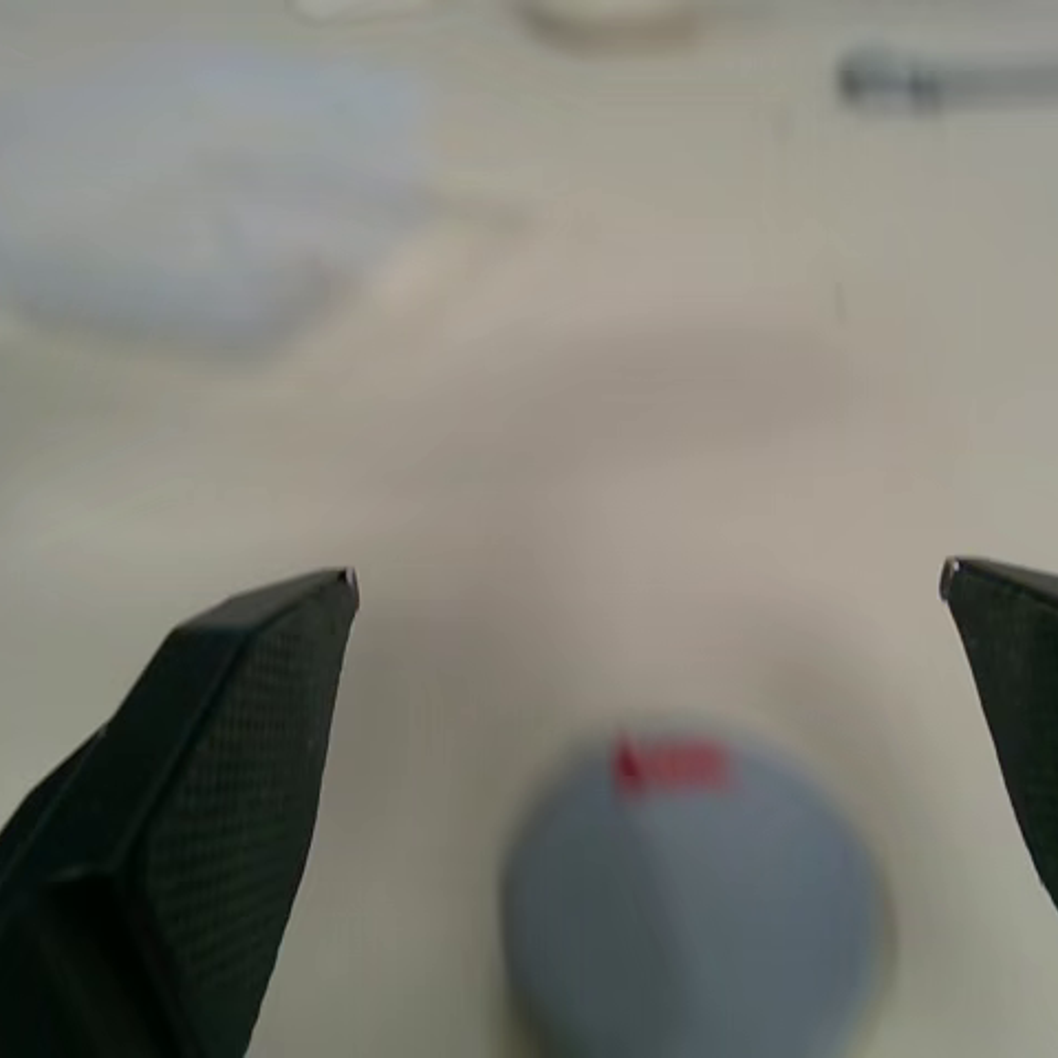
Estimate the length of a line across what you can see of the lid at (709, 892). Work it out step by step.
Actual size: about 5.1 cm
Edges: (501, 892), (882, 892)
Size in pixels = 882 - 501 = 381 px
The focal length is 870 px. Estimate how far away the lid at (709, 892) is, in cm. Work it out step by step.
Distance = focal length * actual size / size in pixels = 870 * 5.1 / 381 = 11.6 cm
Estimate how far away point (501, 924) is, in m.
0.109
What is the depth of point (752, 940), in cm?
11.4
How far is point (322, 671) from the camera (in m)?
0.090
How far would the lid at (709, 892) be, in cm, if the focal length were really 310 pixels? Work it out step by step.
Distance = focal length * actual size / size in pixels = 310 * 5.1 / 381 = 4.1 cm
